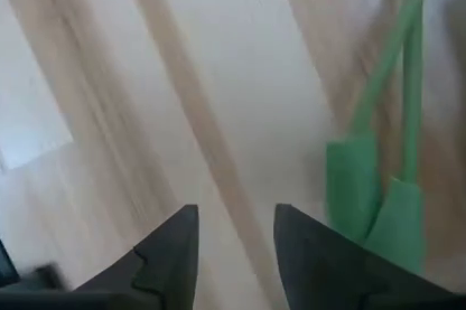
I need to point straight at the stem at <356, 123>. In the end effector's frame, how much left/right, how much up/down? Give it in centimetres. right by 3.6, then up by 2.6
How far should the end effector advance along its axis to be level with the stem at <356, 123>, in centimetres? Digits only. 1.1
